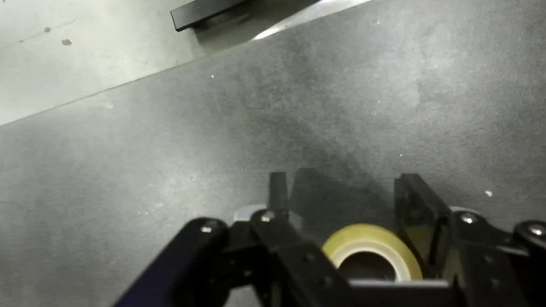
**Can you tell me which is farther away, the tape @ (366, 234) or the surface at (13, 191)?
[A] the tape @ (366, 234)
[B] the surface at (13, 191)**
B

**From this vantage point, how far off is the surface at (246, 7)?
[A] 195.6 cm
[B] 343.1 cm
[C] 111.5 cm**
C

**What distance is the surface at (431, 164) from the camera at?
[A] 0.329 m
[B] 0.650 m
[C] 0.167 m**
C

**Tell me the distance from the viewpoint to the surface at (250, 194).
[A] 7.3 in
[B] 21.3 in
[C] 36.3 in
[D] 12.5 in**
A

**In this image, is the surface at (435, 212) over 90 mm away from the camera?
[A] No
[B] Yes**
B

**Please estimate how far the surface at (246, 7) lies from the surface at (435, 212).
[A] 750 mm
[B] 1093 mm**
B

